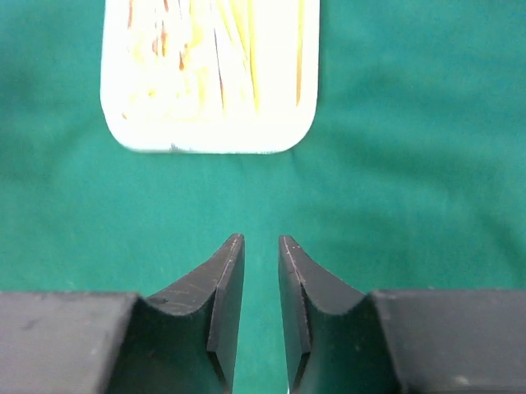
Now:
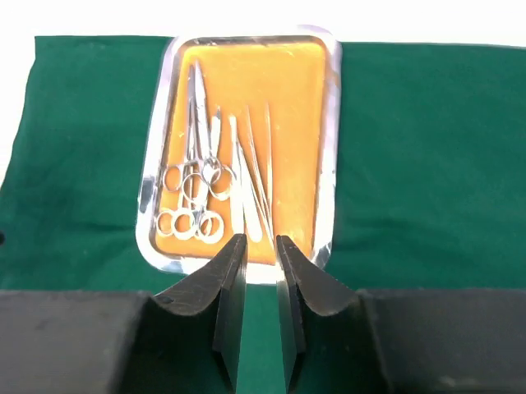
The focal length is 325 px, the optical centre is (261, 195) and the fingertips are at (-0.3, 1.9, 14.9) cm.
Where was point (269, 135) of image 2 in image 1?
out of view
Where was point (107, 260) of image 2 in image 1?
[77, 144]
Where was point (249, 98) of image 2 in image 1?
out of view
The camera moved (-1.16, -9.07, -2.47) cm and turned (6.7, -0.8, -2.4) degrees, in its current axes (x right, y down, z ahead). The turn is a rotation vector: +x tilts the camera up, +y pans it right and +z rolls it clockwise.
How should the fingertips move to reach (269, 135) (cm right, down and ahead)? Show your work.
In image 1: out of view, so can't triangulate
Depth by eye ≈ 32.0 cm
Right of the camera = (x − centre x) × depth ÷ focal length = (269 − 261) × 32.0 ÷ 325 = 0.8 cm
Down from the camera = (y − centre y) × depth ÷ focal length = (135 − 195) × 32.0 ÷ 325 = -5.9 cm
From the fingertips = (right, down, depth) − fingertips = (0.8, -5.9, 32.0) − (-0.3, 1.9, 14.9) = (1.1, -7.8, 17.1) cm
Would closing now pinch that exact spot? no
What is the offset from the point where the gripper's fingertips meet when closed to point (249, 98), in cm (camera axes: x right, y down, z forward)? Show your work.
In image 1: out of view, so can't triangulate
Depth by eye ≈ 33.2 cm
Right of the camera ≈ -1.2 cm
Down from the camera ≈ -10.1 cm
From the fingertips = (right, down, depth) − fingertips = (-1.2, -10.1, 33.2) − (-0.3, 1.9, 14.9) = (-0.9, -12.0, 18.3) cm
Would closing now pinch that exact spot? no
